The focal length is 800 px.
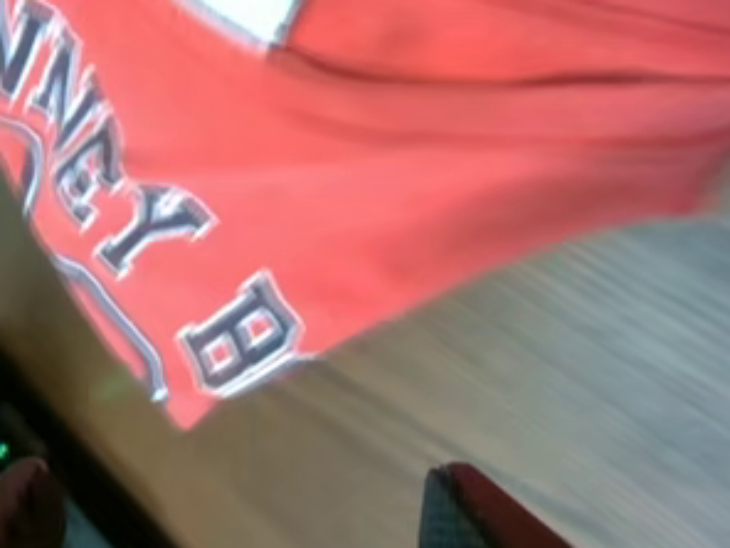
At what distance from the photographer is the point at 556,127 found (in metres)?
0.157

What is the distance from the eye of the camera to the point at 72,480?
0.433m

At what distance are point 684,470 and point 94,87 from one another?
168mm

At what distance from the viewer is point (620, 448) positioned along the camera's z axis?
8.22 inches

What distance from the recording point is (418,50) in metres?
0.153

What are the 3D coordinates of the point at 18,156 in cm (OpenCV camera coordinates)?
(-10.9, -3.6, 23.6)

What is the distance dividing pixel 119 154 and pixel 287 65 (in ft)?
0.206

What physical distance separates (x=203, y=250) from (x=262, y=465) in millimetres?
147

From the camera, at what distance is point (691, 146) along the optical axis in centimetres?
15.6

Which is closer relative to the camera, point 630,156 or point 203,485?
point 630,156

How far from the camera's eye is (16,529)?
75mm

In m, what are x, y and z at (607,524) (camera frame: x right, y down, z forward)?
(0.060, 0.063, 0.221)

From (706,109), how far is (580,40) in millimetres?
25

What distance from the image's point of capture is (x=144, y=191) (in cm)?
19.8

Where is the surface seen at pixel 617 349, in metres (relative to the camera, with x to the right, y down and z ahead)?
(0.057, 0.017, 0.198)

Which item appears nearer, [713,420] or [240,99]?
[240,99]

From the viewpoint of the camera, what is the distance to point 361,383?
0.864 ft

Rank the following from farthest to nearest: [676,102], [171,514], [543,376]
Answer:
[171,514]
[543,376]
[676,102]

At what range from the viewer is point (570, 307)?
0.201 meters

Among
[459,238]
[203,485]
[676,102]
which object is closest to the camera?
[676,102]

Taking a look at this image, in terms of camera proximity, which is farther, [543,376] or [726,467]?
[543,376]
